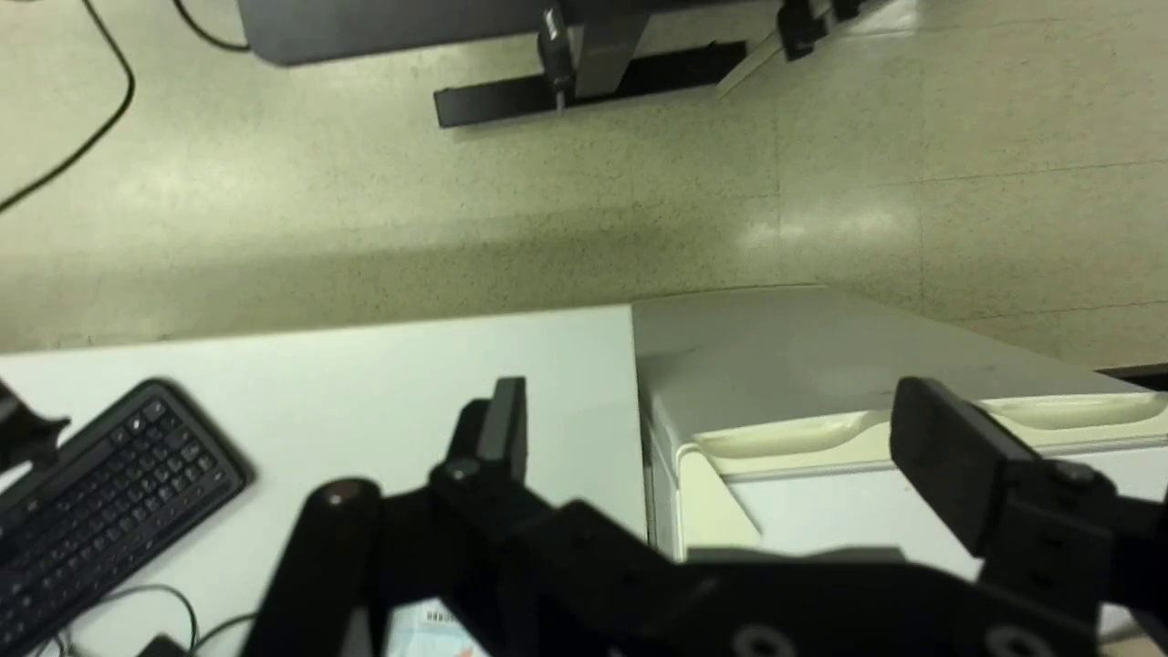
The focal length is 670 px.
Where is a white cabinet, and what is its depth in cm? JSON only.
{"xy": [840, 512], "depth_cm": 60.8}
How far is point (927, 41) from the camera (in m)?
1.34
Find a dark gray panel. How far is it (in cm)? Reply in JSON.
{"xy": [393, 27], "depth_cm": 48.5}
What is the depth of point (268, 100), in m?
1.37
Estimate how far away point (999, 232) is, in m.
1.40
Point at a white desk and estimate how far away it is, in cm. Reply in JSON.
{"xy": [383, 374], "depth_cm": 71.9}
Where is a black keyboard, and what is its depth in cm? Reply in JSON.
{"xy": [119, 512], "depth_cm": 71.5}
